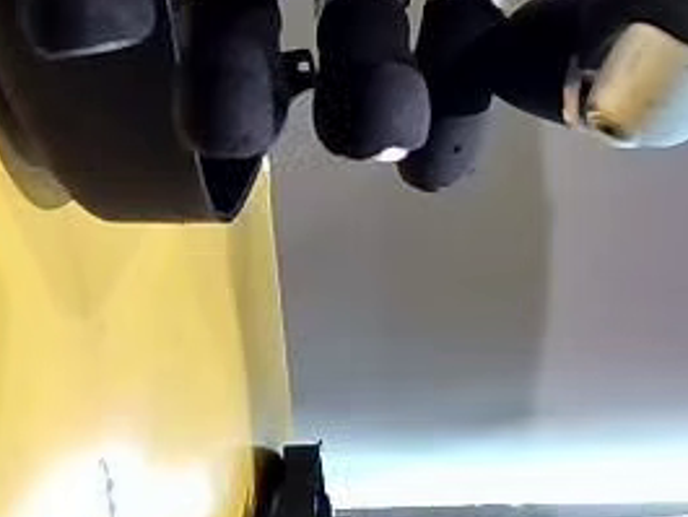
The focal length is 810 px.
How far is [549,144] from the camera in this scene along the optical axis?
0.890 meters

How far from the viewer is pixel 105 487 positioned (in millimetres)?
219

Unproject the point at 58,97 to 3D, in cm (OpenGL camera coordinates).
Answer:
(-5.5, 3.1, -15.1)

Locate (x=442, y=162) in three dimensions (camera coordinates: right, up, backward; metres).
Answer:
(0.016, 0.016, -0.134)

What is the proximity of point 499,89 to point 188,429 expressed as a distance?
0.770 feet

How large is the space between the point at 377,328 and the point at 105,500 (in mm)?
757

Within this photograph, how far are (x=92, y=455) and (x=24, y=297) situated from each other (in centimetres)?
5.7

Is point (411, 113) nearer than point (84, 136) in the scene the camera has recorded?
Yes

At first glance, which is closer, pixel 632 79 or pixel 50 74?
pixel 632 79

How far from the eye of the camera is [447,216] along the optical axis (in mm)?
919

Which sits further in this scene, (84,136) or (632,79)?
(84,136)

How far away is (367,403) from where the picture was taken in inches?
39.52

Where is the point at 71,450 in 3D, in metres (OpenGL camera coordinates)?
(-0.065, -0.045, -0.194)

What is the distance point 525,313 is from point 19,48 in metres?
0.864

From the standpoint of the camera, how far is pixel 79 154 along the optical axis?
0.530ft

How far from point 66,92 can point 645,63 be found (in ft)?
0.346

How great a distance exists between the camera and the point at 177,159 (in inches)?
6.22

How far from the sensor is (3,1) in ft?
0.470

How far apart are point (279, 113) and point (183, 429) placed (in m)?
0.222

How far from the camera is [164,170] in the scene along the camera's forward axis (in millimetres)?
161

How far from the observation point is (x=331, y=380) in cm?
99.3
